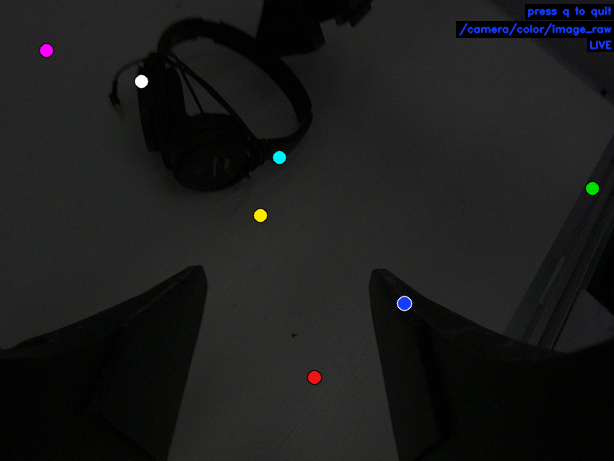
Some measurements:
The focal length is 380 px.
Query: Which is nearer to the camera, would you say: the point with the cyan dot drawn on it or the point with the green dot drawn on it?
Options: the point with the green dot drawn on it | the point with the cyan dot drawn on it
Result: the point with the cyan dot drawn on it
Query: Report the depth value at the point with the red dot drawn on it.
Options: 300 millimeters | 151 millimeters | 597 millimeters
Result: 300 millimeters
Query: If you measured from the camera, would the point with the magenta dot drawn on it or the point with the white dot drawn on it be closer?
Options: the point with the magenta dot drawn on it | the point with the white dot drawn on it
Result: the point with the white dot drawn on it
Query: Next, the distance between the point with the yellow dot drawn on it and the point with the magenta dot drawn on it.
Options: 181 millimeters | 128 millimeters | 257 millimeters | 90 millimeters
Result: 257 millimeters
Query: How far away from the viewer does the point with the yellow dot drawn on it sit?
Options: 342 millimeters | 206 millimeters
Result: 342 millimeters
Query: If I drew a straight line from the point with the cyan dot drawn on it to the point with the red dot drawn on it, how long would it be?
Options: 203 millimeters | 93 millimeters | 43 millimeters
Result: 203 millimeters
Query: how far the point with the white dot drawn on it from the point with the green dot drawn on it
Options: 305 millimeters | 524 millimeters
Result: 524 millimeters
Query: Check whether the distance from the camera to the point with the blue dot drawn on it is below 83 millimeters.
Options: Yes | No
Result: No
